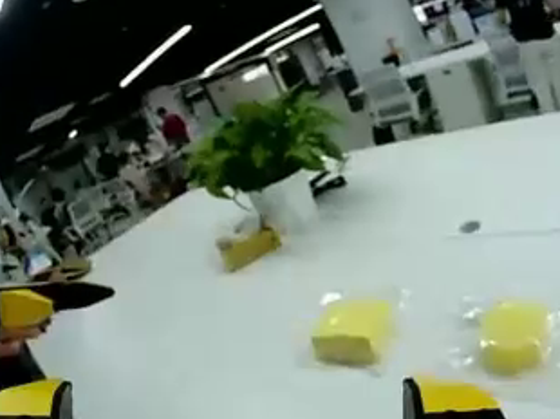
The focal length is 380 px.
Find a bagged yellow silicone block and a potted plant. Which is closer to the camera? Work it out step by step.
Bagged yellow silicone block: at (354, 327), depth ≈ 42.9 cm
Potted plant: at (259, 156), depth ≈ 76.3 cm
Comparison: 42.9 < 76.3
Closer: bagged yellow silicone block
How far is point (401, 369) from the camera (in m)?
0.379
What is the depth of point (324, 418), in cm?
36.7
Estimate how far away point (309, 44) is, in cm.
556.3
